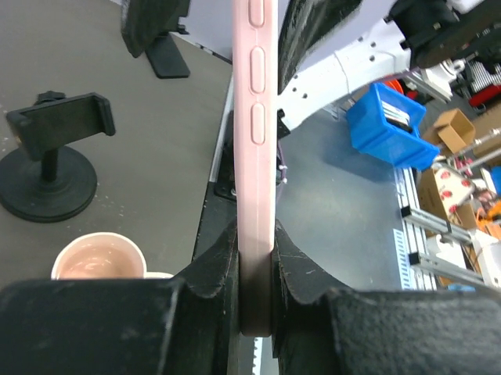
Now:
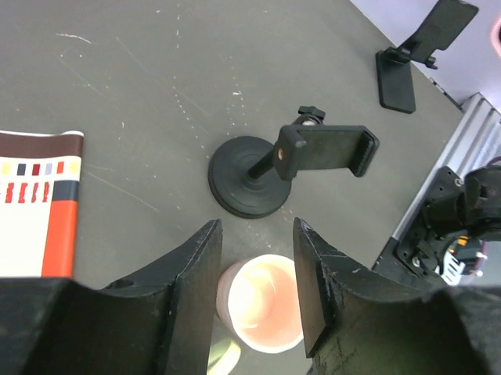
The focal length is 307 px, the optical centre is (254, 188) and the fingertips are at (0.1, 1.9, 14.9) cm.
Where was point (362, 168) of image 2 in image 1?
[109, 127]
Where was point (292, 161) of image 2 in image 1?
[27, 139]
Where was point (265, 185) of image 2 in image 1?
[67, 182]
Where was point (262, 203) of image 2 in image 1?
[71, 200]
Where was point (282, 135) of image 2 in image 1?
[10, 122]
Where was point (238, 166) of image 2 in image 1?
[27, 176]
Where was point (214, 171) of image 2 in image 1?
[2, 192]
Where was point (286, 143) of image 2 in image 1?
[16, 127]
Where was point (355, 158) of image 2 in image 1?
[100, 121]
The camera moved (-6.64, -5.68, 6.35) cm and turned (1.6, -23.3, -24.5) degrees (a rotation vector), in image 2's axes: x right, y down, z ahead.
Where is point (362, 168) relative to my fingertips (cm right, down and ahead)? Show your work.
Match in image 1: (109, 127)
Lens distortion: small
With the camera's turn undone = (109, 127) rotated by (-1.6, 23.3, 24.5) degrees = (273, 115)
Parallax in x = 273 - 362 = -89 px
Pixels from centre = 273 - 254 = 19 px
Depth = (focal length * move right - pixels from centre * move ahead) / parallax = (307 * (-6.64) - 19 * 6.35) / (-89) = (-2038.48 - 120.65) / (-89) = -2159.13 / (-89) = 24.3 cm
Right of the camera = (x - centre x) * depth / focal length = (362 - 254) * 24.3 / 307 = 8.5 cm
Down from the camera = (y - centre y) * depth / focal length = (168 - 188) * 24.3 / 307 = -1.6 cm
From the fingertips = (right, down, depth) - fingertips = (8.5, -1.6, 24.3) - (0.1, 1.9, 14.9) = (8.4, -3.5, 9.4) cm
If I closed now, would that point be between the fingertips? no
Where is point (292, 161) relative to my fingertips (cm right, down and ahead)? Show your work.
Match in image 1: (27, 139)
Lens distortion: small
With the camera's turn undone = (27, 139) rotated by (-1.6, 23.3, 24.5) degrees = (210, 104)
Parallax in x = 210 - 292 = -82 px
Pixels from centre = 210 - 254 = -44 px
Depth = (focal length * move right - pixels from centre * move ahead) / parallax = (307 * (-6.64) - (-44) * 6.35) / (-82) = (-2038.48 - (-279.4)) / (-82) = -1759.08 / (-82) = 21.5 cm
Right of the camera = (x - centre x) * depth / focal length = (292 - 254) * 21.5 / 307 = 2.7 cm
Down from the camera = (y - centre y) * depth / focal length = (161 - 188) * 21.5 / 307 = -1.9 cm
From the fingertips = (right, down, depth) - fingertips = (2.7, -1.9, 21.5) - (0.1, 1.9, 14.9) = (2.6, -3.8, 6.6) cm
If I closed now, would that point be between the fingertips? no
